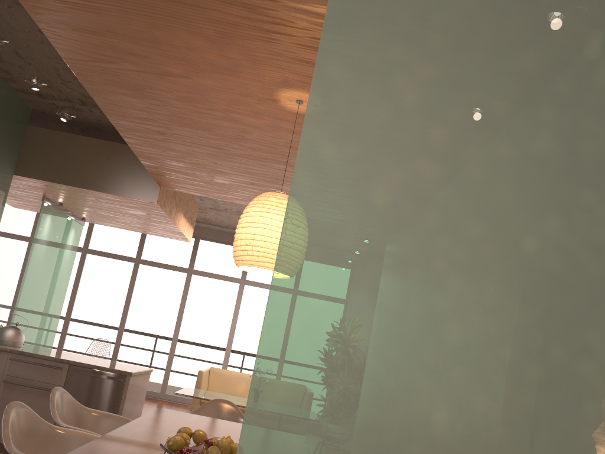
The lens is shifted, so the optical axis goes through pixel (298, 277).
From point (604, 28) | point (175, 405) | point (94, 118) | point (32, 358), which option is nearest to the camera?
point (604, 28)

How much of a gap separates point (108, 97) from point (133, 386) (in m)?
2.60

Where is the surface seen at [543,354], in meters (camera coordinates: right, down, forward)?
(0.09, 0.03, 0.19)

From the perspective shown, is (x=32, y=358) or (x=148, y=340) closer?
(x=32, y=358)

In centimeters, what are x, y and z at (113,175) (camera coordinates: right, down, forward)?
(-199, -110, 562)

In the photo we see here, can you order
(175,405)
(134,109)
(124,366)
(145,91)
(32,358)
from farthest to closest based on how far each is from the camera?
1. (175,405)
2. (124,366)
3. (32,358)
4. (134,109)
5. (145,91)

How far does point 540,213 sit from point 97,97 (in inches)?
152

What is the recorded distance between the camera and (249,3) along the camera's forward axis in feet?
7.39

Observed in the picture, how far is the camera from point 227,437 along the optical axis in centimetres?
256

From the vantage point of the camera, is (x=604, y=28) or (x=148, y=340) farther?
(x=148, y=340)

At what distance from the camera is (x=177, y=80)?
10.1ft

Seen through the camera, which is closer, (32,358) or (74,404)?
(74,404)

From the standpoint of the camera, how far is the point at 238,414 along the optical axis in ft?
14.0

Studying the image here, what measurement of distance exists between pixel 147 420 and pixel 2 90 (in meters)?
3.93

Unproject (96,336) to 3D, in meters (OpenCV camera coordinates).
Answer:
(-3.77, 1.10, 9.72)

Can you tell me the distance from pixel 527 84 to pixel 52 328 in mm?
8021

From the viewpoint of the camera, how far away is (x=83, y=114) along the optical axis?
5.62 metres

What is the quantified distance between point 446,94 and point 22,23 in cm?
475

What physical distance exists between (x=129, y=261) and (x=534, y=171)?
10279mm

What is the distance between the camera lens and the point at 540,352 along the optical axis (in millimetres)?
187

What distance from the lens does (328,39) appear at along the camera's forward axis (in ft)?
0.66

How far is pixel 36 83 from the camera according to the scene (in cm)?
400

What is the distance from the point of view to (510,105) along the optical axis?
199 mm
